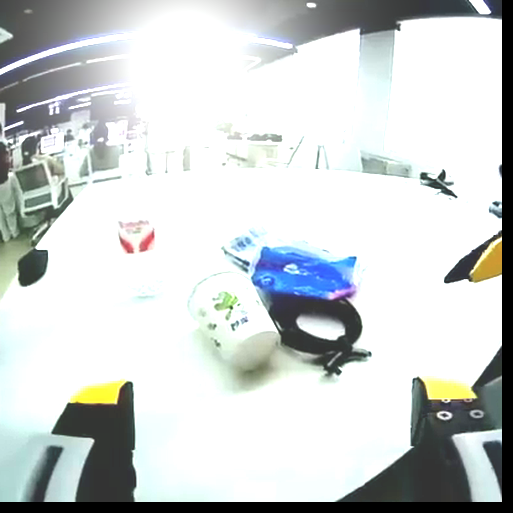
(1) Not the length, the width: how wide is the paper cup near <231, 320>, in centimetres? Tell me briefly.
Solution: Roughly 5.8 cm.
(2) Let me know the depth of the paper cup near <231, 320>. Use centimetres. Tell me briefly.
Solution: That's 21.3 cm.
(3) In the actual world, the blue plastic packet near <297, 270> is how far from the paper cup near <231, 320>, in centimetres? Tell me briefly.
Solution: Roughly 14.6 cm.
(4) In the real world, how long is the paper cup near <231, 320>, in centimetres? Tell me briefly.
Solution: Somewhere around 9.6 cm.
